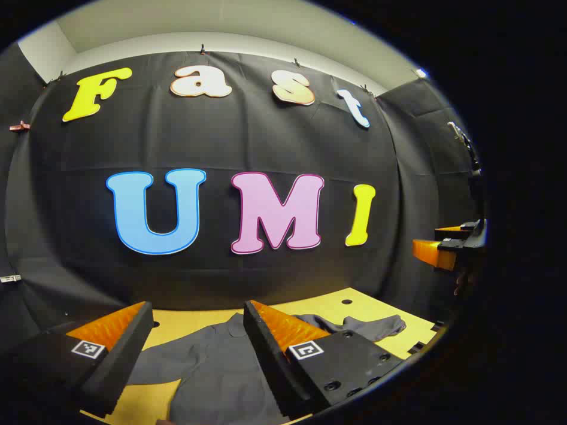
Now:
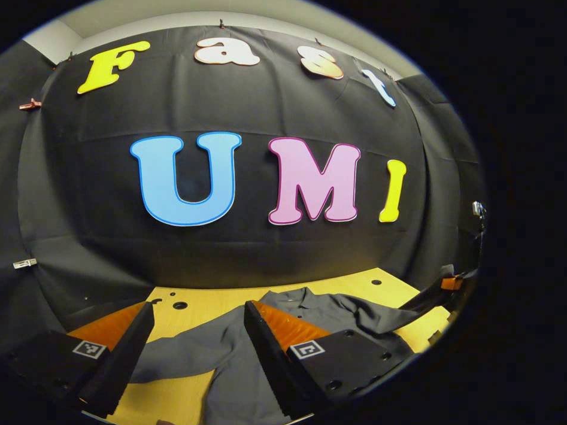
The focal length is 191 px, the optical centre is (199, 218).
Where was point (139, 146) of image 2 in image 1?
[114, 181]
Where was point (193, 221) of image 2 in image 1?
[161, 250]
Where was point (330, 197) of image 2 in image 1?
[292, 227]
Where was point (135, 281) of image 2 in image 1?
[110, 301]
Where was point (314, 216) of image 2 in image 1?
[275, 245]
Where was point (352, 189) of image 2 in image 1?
[314, 218]
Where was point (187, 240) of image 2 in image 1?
[156, 266]
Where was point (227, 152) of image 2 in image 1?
[192, 188]
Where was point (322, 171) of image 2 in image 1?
[283, 203]
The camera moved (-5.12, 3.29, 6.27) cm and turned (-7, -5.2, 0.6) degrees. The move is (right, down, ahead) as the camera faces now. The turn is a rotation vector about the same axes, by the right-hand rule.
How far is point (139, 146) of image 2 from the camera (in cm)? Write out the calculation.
In image 1: (114, 181)
Lens distortion: too large to triangulate
Depth by eye ≈ 52.4 cm
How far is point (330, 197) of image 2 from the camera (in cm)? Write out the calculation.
In image 1: (292, 227)
Lens distortion: too large to triangulate
Depth by eye ≈ 53.4 cm
